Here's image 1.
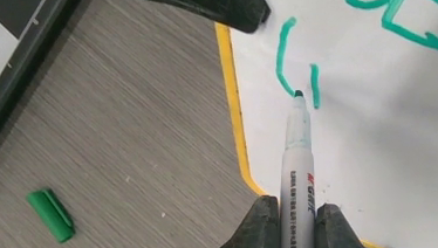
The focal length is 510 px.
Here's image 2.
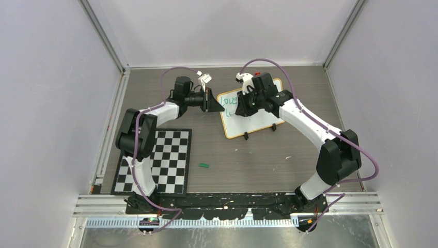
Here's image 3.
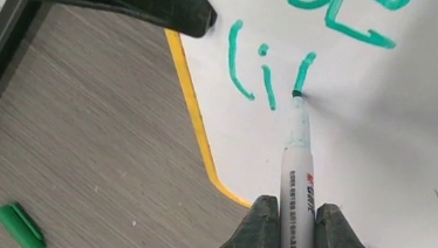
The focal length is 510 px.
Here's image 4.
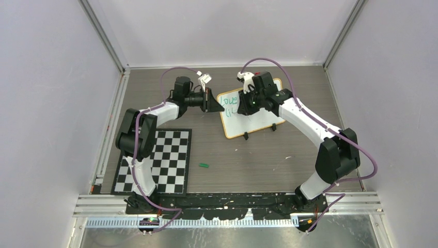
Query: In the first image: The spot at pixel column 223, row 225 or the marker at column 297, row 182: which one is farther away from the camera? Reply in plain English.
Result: Probably the spot at pixel column 223, row 225.
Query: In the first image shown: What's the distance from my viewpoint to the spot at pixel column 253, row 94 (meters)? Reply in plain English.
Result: I'd estimate 0.215 m.
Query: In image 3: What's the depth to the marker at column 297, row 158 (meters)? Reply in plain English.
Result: The marker at column 297, row 158 sits about 0.148 m away.
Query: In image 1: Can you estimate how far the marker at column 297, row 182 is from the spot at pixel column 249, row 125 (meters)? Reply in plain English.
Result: My estimate is 0.098 m.
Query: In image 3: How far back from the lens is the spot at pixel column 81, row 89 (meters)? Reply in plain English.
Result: Looks like 0.352 m.
